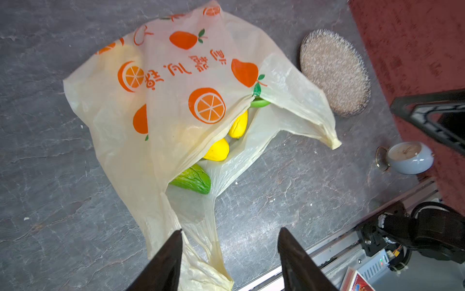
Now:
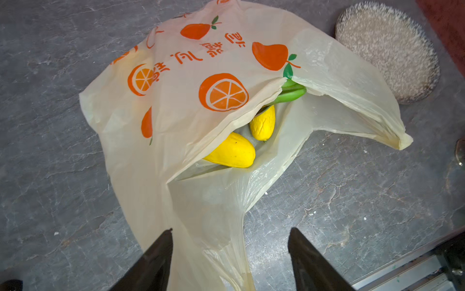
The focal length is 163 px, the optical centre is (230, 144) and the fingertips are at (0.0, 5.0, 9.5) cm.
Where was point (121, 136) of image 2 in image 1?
[113, 128]
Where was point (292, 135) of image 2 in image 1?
[260, 133]
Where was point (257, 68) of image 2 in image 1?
[234, 84]
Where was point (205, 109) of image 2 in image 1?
[194, 117]
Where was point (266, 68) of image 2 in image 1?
[241, 83]
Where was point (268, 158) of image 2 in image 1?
[238, 152]
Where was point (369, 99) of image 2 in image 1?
[315, 113]
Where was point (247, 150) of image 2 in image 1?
[223, 147]
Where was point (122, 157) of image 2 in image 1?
[114, 146]
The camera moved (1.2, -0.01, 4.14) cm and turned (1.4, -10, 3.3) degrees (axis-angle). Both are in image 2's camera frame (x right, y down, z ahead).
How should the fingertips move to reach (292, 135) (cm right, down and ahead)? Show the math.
Same point in image 1: (260, 133)
Lens distortion: small
With the camera's turn undone = (260, 133) rotated by (-1.4, 10, -3.3) degrees = (290, 134)
Disparity in x = 290 − 292 = -2 px, too small to triangulate
Estimated depth ≈ 29.9 cm
Right of the camera = (x − centre x) × depth ÷ focal length = (292 − 230) × 29.9 ÷ 163 = 11.4 cm
Down from the camera = (y − centre y) × depth ÷ focal length = (135 − 144) × 29.9 ÷ 163 = -1.7 cm
From the fingertips = (right, down, depth) − fingertips = (11.4, -1.7, 29.9) − (0.0, 5.0, 9.5) = (11.4, -6.7, 20.4) cm
Between the fingers? no
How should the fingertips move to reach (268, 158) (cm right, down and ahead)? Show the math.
Same point in image 1: (238, 152)
Lens distortion: small
With the camera's turn undone = (238, 152) rotated by (-1.4, 10, -3.3) degrees = (268, 155)
Disparity in y = 155 − 158 = -3 px, too small to triangulate
Estimated depth ≈ 27.5 cm
Right of the camera = (x − centre x) × depth ÷ focal length = (268 − 230) × 27.5 ÷ 163 = 6.4 cm
Down from the camera = (y − centre y) × depth ÷ focal length = (158 − 144) × 27.5 ÷ 163 = 2.4 cm
From the fingertips = (right, down, depth) − fingertips = (6.4, 2.4, 27.5) − (0.0, 5.0, 9.5) = (6.4, -2.6, 18.0) cm
Between the fingers? no
